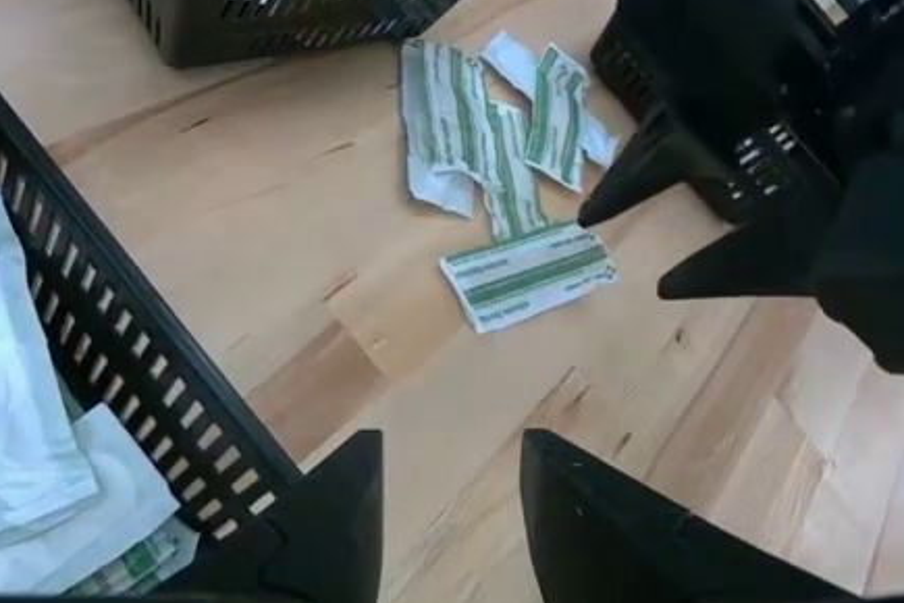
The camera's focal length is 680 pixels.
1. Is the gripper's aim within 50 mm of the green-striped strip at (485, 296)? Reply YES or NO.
YES.
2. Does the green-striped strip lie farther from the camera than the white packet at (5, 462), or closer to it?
farther
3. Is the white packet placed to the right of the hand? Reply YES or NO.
NO.
